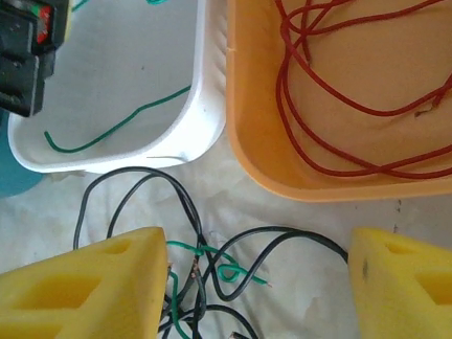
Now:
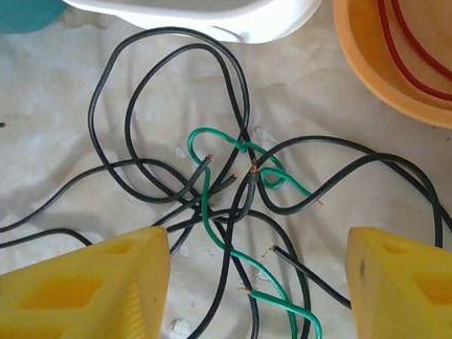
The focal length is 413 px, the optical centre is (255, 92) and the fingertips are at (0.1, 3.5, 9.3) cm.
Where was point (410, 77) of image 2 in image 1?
[315, 166]
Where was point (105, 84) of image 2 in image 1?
[83, 222]
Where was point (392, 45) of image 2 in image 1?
[295, 143]
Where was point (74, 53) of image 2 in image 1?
[62, 201]
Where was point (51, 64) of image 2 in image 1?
[44, 214]
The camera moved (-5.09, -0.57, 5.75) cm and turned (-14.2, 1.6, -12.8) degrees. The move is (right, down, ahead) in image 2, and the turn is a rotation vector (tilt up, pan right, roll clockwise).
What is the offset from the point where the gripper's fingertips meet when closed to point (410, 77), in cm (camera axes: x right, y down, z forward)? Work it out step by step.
Same point in image 1: (315, 166)
Lens distortion: small
Without the rotation = (315, 166) rotated by (14.2, -1.6, 12.8) degrees = (296, 74)
Parallax in x = 296 − 410 = -114 px
Pixels from centre = 296 − 255 = 41 px
Depth = (focal length × move right − pixels from centre × move ahead) / parallax = (413 × (-5.09) − 41 × 5.75) / (-114) = (-2102.17 − 235.75) / (-114) = -2337.92 / (-114) = 20.5 cm
Right of the camera = (x − centre x) × depth / focal length = (410 − 255) × 20.5 / 413 = 7.7 cm
Down from the camera = (y − centre y) × depth / focal length = (77 − 92) × 20.5 / 413 = -0.7 cm
From the fingertips = (right, down, depth) − fingertips = (7.7, -0.7, 20.5) − (0.1, 3.5, 9.3) = (7.6, -4.2, 11.2) cm
Would the fingertips close on that exact spot? no
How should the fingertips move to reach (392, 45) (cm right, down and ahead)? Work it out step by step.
Same point in image 1: (295, 143)
Lens distortion: small
Without the rotation = (295, 143) rotated by (14.2, -1.6, 12.8) degrees = (283, 47)
Parallax in x = 283 − 392 = -109 px
Pixels from centre = 283 − 255 = 28 px
Depth = (focal length × move right − pixels from centre × move ahead) / parallax = (413 × (-5.09) − 28 × 5.75) / (-109) = (-2102.17 − 161) / (-109) = -2263.17 / (-109) = 20.8 cm
Right of the camera = (x − centre x) × depth / focal length = (392 − 255) × 20.8 / 413 = 6.9 cm
Down from the camera = (y − centre y) × depth / focal length = (45 − 92) × 20.8 / 413 = -2.4 cm
From the fingertips = (right, down, depth) − fingertips = (6.9, -2.4, 20.8) − (0.1, 3.5, 9.3) = (6.8, -5.9, 11.5) cm
Would the fingertips close on that exact spot? no
